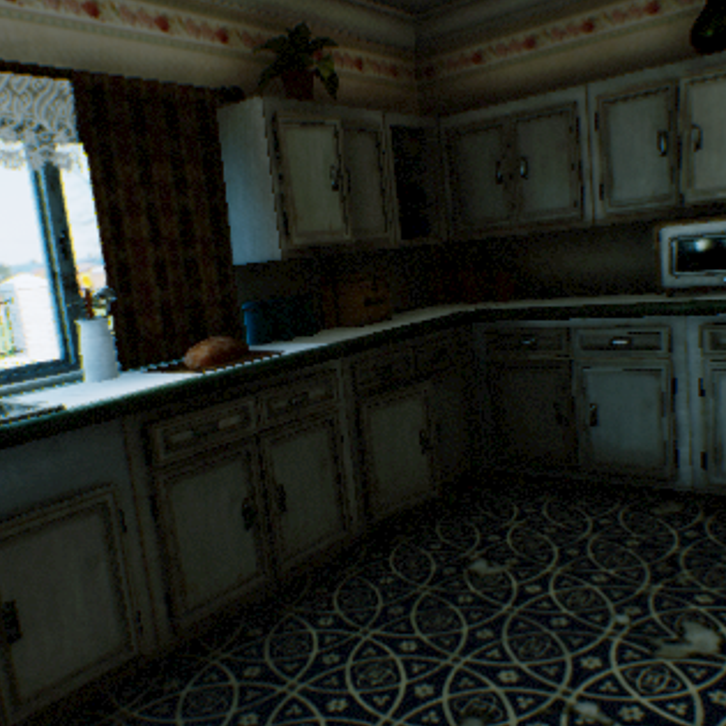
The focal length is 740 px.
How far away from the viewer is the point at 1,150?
64855mm

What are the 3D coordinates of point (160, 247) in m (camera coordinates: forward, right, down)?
(3.67, -1.01, -0.57)

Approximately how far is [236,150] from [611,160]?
7.19 feet

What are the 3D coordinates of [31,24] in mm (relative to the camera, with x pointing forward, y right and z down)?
(3264, -1465, -1493)

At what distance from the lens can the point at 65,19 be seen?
11.1 ft

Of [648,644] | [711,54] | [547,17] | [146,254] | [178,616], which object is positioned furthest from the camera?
[547,17]

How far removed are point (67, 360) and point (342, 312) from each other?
1.69 meters

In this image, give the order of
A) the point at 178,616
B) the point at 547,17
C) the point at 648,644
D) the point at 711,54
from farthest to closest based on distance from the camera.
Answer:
the point at 547,17, the point at 711,54, the point at 178,616, the point at 648,644

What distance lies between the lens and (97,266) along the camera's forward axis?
229 feet

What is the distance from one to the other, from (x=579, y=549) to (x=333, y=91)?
2966 millimetres

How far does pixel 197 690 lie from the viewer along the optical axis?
2.79m

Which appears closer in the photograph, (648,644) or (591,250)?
(648,644)

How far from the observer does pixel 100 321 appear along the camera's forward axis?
3308 millimetres

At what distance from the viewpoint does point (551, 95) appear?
14.9 ft

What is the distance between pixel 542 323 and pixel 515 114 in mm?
1349

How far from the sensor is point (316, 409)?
3.63 metres

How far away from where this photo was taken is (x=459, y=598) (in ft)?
10.8

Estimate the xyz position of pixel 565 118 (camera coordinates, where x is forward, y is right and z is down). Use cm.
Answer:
(450, 123, -148)

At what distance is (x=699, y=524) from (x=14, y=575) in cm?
321

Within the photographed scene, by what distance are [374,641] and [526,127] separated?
3254 millimetres

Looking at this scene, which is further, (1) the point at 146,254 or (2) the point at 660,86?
(2) the point at 660,86

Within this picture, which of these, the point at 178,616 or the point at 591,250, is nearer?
the point at 178,616

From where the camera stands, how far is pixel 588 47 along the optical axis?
474 cm
